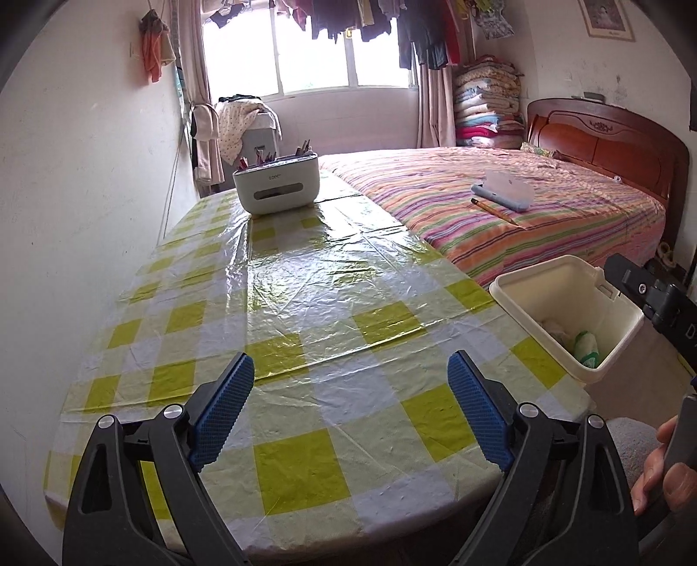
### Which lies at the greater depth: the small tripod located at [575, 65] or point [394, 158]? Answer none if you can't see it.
none

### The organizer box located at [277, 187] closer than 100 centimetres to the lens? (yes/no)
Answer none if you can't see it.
Yes

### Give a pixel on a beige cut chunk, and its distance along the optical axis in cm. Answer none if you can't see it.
none

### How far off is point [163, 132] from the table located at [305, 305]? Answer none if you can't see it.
136.9 centimetres

